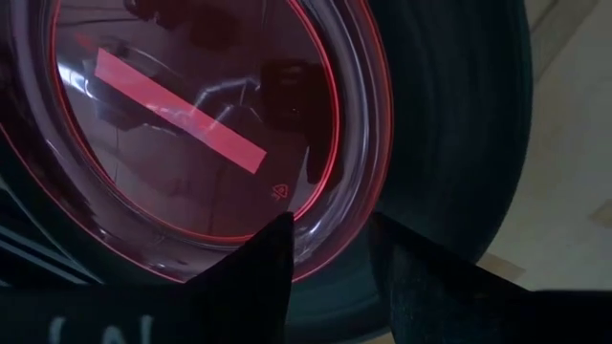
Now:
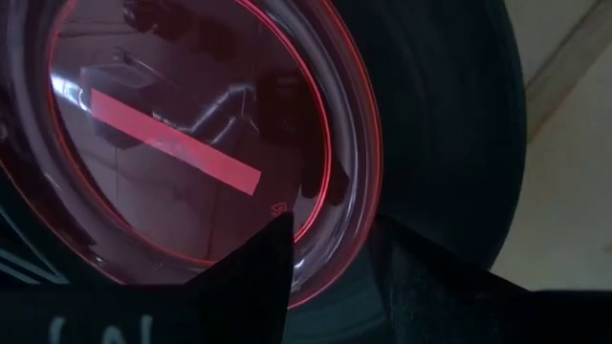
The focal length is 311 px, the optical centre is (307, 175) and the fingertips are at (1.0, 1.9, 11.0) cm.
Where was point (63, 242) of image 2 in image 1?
[63, 210]
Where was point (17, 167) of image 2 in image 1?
[20, 136]
